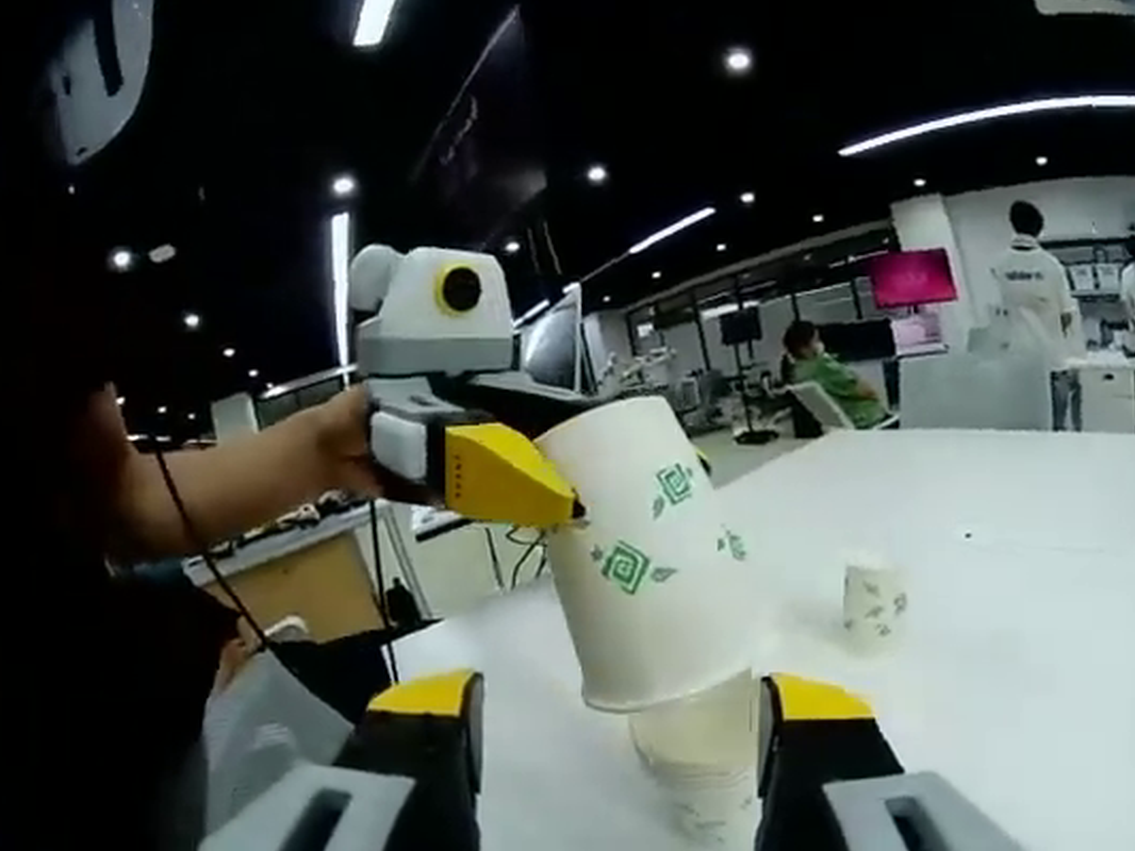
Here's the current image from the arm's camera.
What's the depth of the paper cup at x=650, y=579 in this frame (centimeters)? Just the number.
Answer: 12
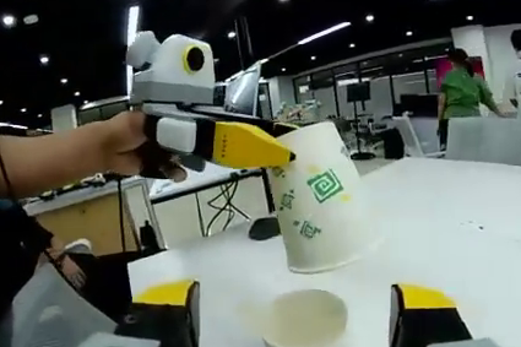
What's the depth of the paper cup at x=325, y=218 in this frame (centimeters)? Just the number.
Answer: 15
